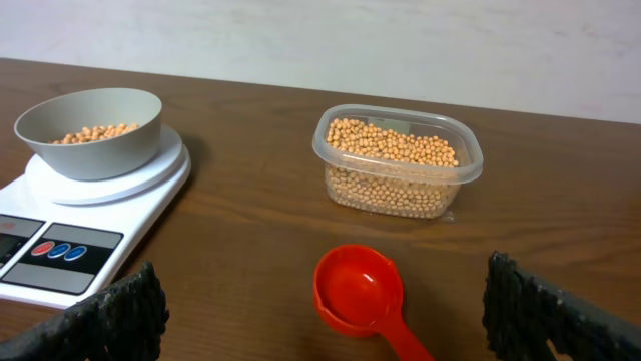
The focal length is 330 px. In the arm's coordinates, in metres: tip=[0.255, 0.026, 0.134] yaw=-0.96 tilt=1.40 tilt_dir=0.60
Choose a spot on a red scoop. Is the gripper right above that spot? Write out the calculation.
Red scoop: at (357, 280)
Going straight down, the gripper lands: below the picture
Offset right in the picture ≈ 0.037 m
Offset up in the picture ≈ 0.111 m
Picture right, in the arm's axes = (cos(yaw), sin(yaw)) = (cos(-0.96), sin(-0.96)) = (0.574, -0.819)
Picture up, in the arm's axes = (-sin(yaw), cos(yaw)) = (0.819, 0.574)
Move = offset right × picture right + offset up × picture up = 0.037 × (0.574, -0.819) + 0.111 × (0.819, 0.574) = (0.112, 0.033) m
Target = tip + move = (0.255, 0.026) + (0.112, 0.033) = (0.367, 0.059) m
Distance to move = √(0.112² + 0.033²) = 0.117 m
Lined up (within 0.02 m)? 0.117 ≥ 0.02, so no
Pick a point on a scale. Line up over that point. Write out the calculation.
Scale: at (76, 224)
Going straight down, the gripper lands: below the picture
Offset right in the picture ≈ -0.202 m
Offset up in the picture ≈ 0.145 m
Picture right, in the arm's axes = (cos(yaw), sin(yaw)) = (cos(-0.96), sin(-0.96)) = (0.574, -0.819)
Picture up, in the arm's axes = (-sin(yaw), cos(yaw)) = (0.819, 0.574)
Move = offset right × picture right + offset up × picture up = -0.202 × (0.574, -0.819) + 0.145 × (0.819, 0.574) = (0.003, 0.249) m
Target = tip + move = (0.255, 0.026) + (0.003, 0.249) = (0.258, 0.275) m
Distance to move = √(0.003² + 0.249²) = 0.249 m
Lined up already (within 0.02 m)? 0.249 ≥ 0.02, so no
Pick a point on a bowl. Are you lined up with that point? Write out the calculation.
Bowl: at (98, 159)
Going straight down, the gripper lands: below the picture
Offset right in the picture ≈ -0.187 m
Offset up in the picture ≈ 0.178 m
Picture right, in the arm's axes = (cos(yaw), sin(yaw)) = (cos(-0.96), sin(-0.96)) = (0.574, -0.819)
Picture up, in the arm's axes = (-sin(yaw), cos(yaw)) = (0.819, 0.574)
Move = offset right × picture right + offset up × picture up = -0.187 × (0.574, -0.819) + 0.178 × (0.819, 0.574) = (0.038, 0.255) m
Target = tip + move = (0.255, 0.026) + (0.038, 0.255) = (0.293, 0.281) m
Distance to move = √(0.038² + 0.255²) = 0.258 m
Lined up (within 0.02 m)? 0.258 ≥ 0.02, so no
